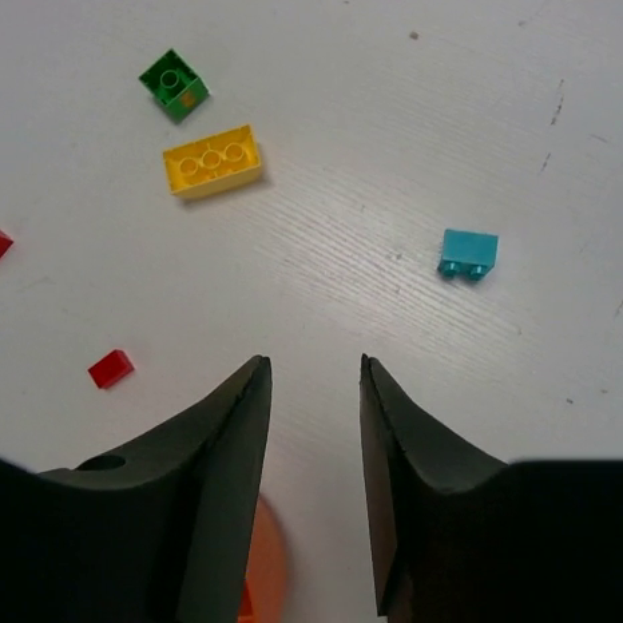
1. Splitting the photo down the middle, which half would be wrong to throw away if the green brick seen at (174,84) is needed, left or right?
left
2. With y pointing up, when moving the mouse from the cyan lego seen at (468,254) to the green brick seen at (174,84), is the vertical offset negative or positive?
positive
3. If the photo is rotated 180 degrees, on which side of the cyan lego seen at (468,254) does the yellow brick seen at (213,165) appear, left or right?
right
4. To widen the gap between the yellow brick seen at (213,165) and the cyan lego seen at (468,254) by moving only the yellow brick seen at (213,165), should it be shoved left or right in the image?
left
